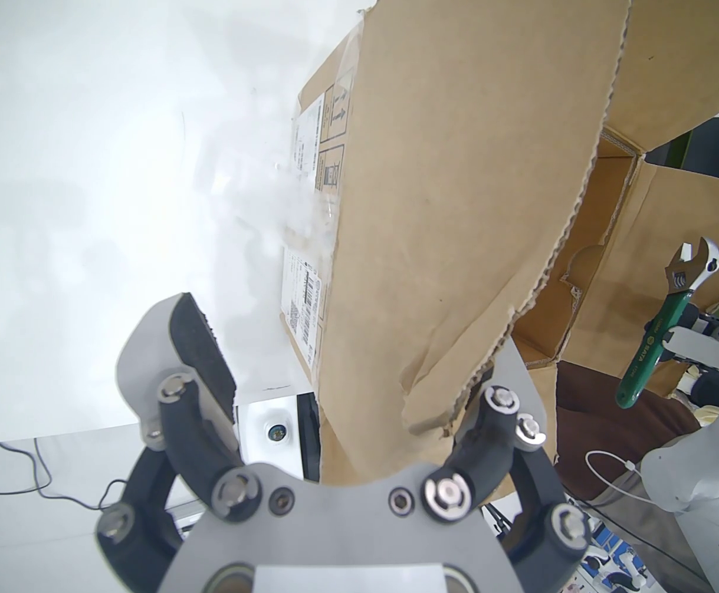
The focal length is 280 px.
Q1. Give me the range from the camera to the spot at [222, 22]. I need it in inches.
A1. Somewhere near 9.1 in.

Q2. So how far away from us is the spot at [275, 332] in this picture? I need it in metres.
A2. About 0.348 m from the camera.

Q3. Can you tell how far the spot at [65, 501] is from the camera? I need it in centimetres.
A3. Around 83.5 cm.

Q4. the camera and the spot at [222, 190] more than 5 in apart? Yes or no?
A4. yes

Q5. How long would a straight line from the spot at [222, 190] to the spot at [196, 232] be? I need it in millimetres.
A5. The distance is about 50 mm.

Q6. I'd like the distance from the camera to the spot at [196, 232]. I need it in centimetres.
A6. Approximately 27.8 cm.

